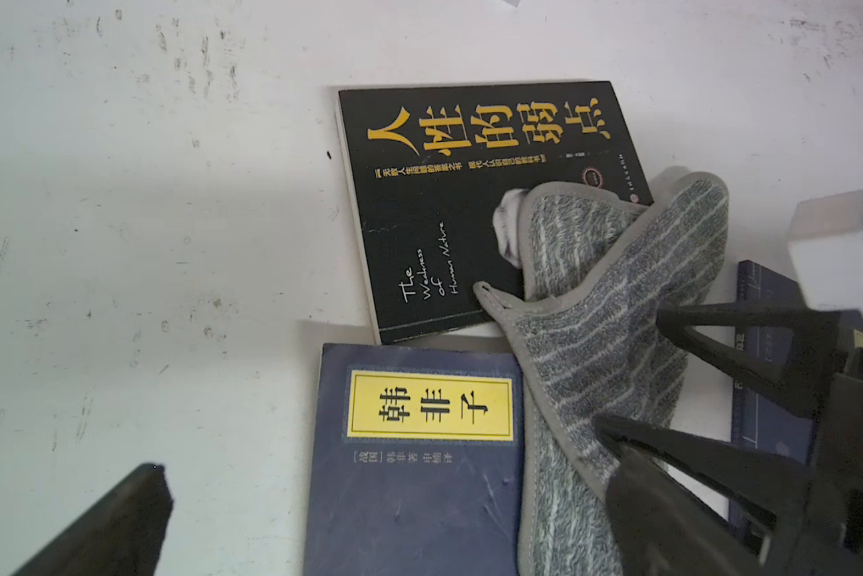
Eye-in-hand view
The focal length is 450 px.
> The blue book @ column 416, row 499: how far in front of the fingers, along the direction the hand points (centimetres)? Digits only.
8.1
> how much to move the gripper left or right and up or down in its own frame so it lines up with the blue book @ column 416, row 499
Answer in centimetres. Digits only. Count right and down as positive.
+1.3, +12.7
